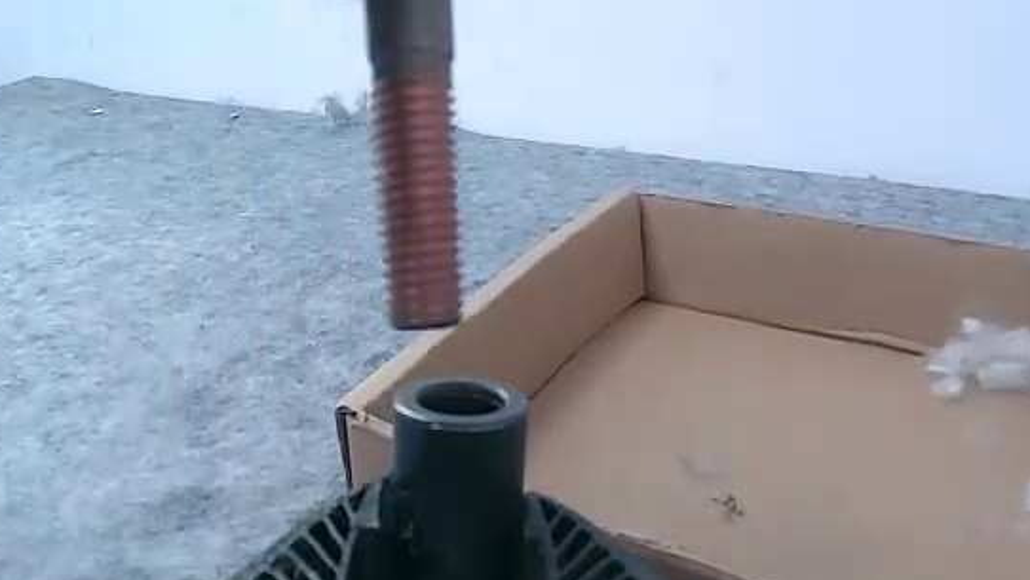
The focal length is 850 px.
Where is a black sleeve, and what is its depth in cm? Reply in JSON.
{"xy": [457, 493], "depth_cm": 11.3}
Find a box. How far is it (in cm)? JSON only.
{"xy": [774, 444], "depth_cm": 22.9}
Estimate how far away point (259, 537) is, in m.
0.210
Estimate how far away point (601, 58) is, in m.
0.444
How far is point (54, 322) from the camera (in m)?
0.318
